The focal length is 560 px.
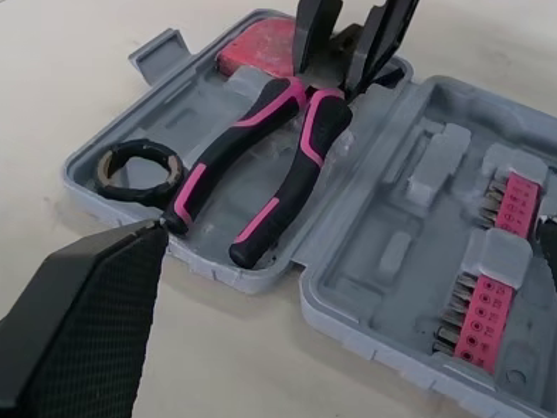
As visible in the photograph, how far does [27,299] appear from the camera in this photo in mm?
70

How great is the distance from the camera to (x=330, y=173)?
0.280m

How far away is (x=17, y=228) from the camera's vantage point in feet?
0.873

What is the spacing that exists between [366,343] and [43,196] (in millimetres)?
173

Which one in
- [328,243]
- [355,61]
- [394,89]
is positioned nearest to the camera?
[328,243]

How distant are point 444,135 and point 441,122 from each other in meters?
0.028

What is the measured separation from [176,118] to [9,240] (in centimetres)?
10.7

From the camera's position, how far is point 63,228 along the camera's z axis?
0.268 meters

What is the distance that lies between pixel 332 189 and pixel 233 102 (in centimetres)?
9.1

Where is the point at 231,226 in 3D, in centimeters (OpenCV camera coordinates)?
(-2.2, 0.8, 26.7)

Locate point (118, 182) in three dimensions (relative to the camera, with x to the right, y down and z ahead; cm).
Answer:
(-7.7, -1.3, 27.4)

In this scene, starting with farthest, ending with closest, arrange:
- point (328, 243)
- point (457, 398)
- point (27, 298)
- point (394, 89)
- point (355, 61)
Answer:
point (394, 89) > point (355, 61) > point (328, 243) > point (457, 398) > point (27, 298)

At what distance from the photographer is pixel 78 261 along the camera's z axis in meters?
0.076

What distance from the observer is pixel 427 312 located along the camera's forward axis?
9.64 inches

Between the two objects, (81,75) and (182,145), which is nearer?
(182,145)

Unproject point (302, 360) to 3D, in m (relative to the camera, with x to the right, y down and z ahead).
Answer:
(0.010, 0.063, 0.231)

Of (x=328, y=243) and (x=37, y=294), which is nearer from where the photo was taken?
(x=37, y=294)

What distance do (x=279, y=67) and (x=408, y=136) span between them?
0.294 feet

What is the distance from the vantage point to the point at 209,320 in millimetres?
240

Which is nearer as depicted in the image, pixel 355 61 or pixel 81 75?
pixel 355 61

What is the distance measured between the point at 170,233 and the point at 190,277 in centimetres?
2.2

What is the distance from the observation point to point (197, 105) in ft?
1.062

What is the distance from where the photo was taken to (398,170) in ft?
0.942
